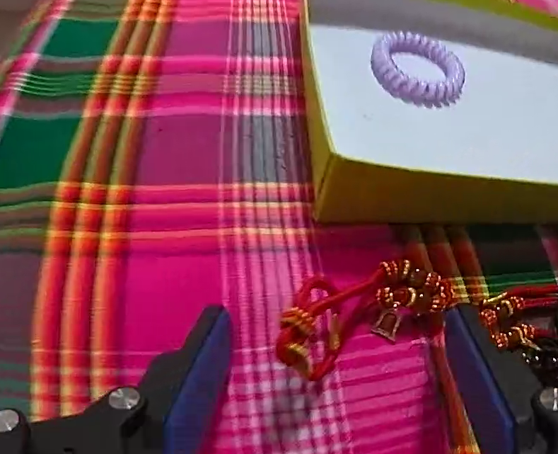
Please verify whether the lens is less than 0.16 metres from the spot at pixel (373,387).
Yep
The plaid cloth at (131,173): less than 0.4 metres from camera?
Yep
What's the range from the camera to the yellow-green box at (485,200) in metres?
About 0.144 metres from the camera.
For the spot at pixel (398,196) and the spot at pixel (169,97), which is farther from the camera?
My answer is the spot at pixel (169,97).
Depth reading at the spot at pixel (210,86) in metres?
Roughly 0.189 metres.
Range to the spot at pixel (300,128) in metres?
0.180 metres or so.
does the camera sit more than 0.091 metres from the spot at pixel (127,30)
Yep
